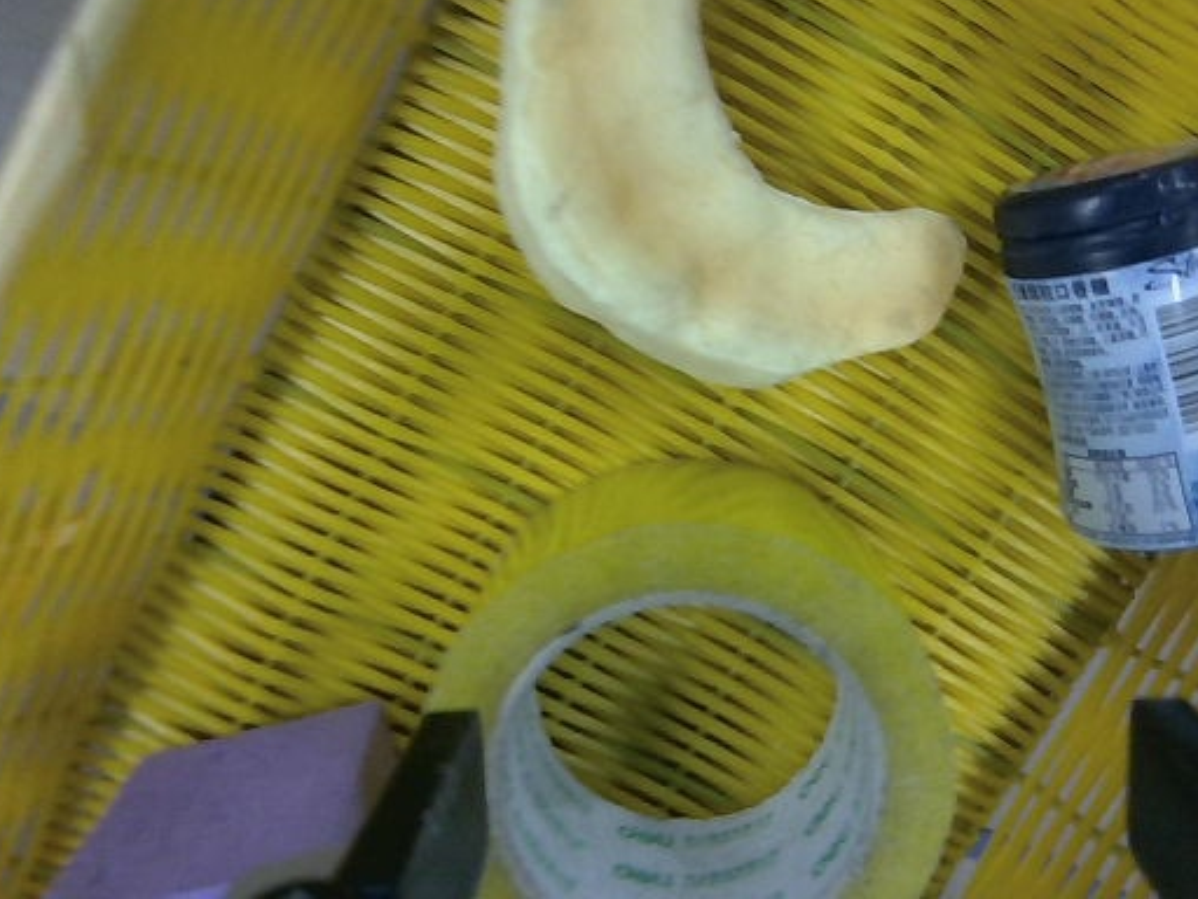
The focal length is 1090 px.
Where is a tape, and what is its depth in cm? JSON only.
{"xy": [670, 534], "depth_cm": 21.4}
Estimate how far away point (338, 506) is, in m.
0.26
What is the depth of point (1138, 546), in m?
0.22
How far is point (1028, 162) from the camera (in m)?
0.26
